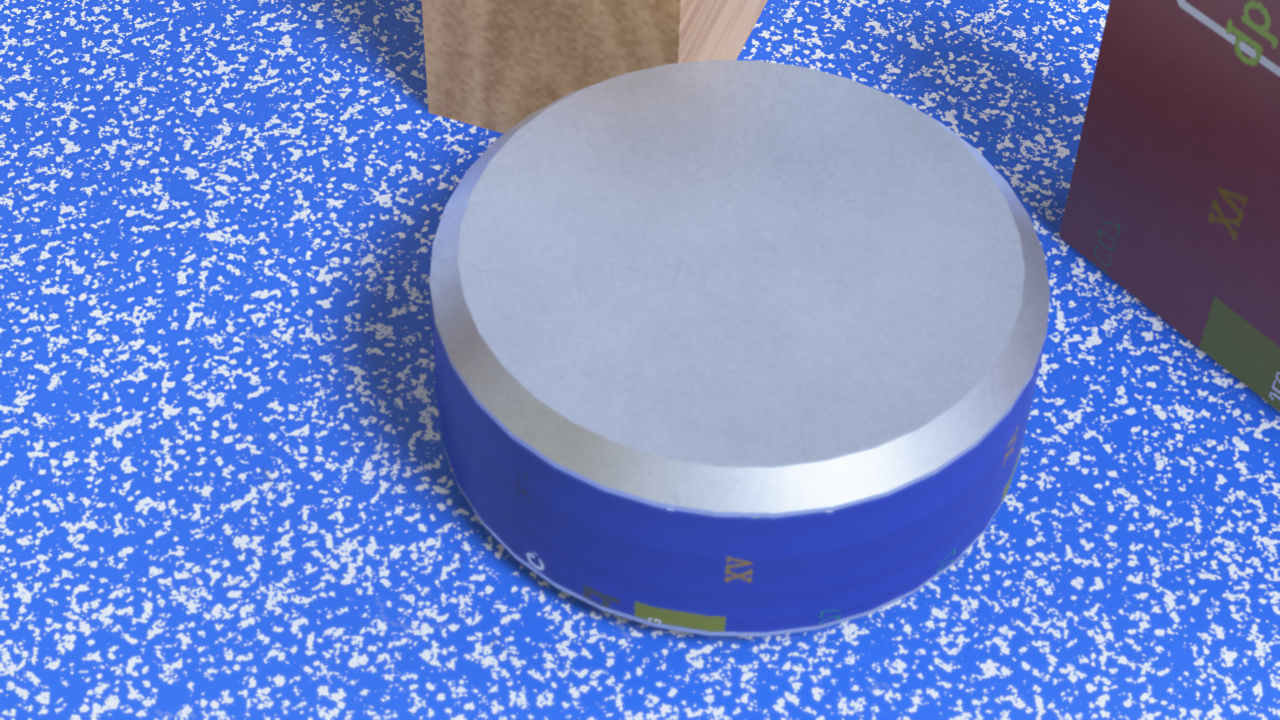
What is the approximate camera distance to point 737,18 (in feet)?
1.290

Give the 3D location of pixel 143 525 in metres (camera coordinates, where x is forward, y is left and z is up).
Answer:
(0.334, 0.070, -0.023)

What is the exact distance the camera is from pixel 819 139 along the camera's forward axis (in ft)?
1.108

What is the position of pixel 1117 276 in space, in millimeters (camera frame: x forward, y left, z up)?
(367, -74, 13)

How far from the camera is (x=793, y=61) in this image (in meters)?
0.401

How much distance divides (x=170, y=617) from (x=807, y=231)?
102 millimetres

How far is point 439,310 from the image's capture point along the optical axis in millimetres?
319

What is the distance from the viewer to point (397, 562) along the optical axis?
330 millimetres

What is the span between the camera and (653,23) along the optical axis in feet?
1.178

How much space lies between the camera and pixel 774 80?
346mm

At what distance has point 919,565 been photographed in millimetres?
319

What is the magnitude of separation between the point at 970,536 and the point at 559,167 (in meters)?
0.077

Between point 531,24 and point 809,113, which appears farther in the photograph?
point 531,24

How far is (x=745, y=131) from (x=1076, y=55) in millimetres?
90

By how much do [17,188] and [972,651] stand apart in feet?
0.552

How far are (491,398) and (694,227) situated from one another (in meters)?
0.039

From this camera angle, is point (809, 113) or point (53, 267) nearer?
point (809, 113)

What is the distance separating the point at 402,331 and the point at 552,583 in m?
0.055

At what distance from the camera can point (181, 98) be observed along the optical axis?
1.287 feet

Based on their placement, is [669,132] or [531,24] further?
[531,24]

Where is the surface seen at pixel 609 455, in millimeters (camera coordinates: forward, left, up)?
(300, 4, -12)
